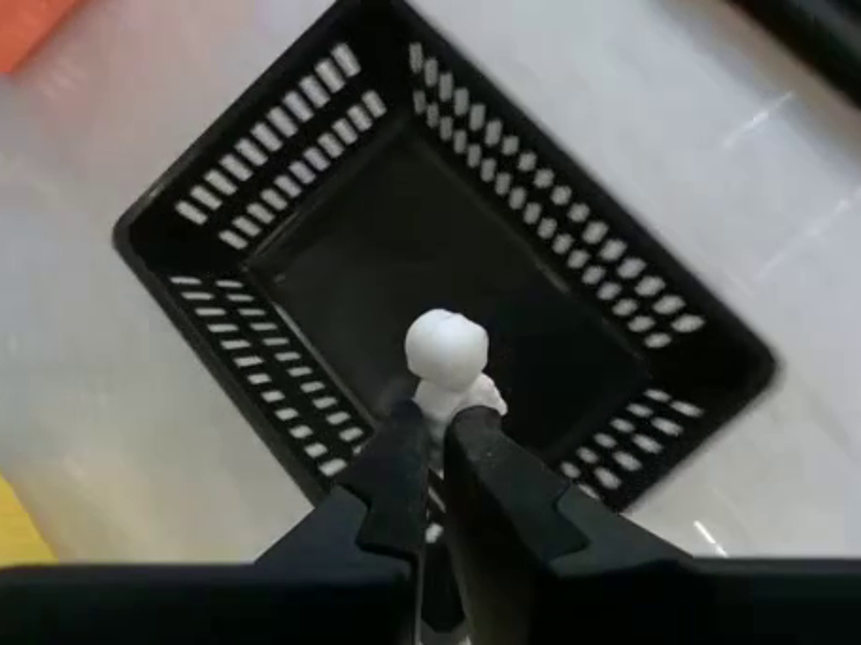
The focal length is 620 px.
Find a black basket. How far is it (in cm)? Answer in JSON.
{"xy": [446, 264], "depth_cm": 21.4}
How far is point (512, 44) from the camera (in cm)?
22.1
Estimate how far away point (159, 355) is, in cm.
24.0
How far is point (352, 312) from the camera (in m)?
0.220
